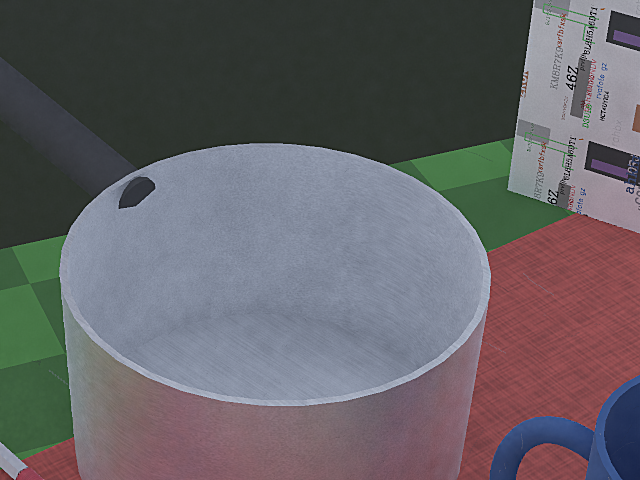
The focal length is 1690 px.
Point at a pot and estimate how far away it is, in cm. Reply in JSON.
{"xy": [260, 310], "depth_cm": 78.5}
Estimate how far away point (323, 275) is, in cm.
77.0
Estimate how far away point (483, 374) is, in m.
0.766
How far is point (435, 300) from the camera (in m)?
0.732
